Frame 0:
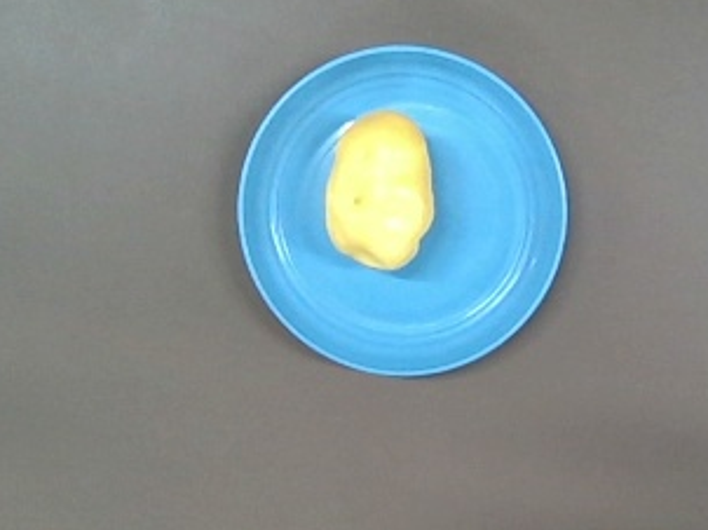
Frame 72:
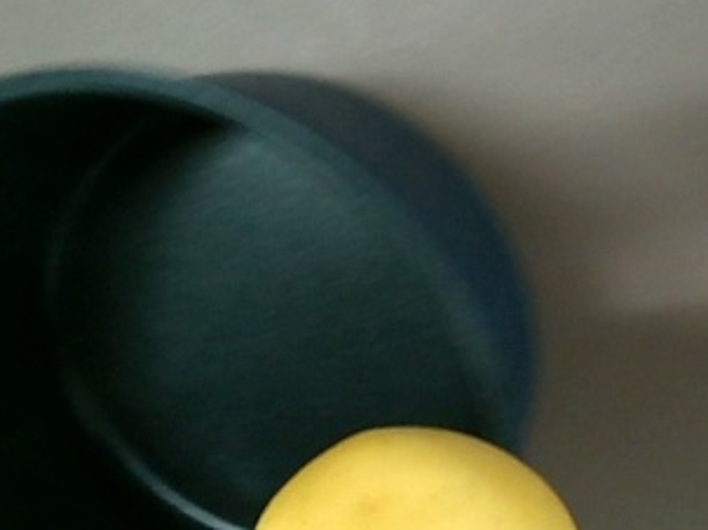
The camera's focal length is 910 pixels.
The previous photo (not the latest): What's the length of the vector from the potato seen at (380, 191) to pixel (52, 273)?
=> The distance is about 21.8 cm.
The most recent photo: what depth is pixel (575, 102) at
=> The depth is 23.8 cm.
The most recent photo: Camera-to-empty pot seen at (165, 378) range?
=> Somewhere near 29.5 cm.
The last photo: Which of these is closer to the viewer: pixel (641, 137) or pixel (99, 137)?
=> Pixel (641, 137).
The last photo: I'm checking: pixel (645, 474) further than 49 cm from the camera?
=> Nope.
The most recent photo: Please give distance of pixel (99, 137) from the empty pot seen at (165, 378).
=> 7.6 cm or so.
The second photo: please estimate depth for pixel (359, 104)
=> Depth: 25.3 cm.
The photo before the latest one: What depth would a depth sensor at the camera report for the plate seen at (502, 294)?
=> Roughly 56.1 cm.
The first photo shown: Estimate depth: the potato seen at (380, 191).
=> Roughly 51.8 cm from the viewpoint.
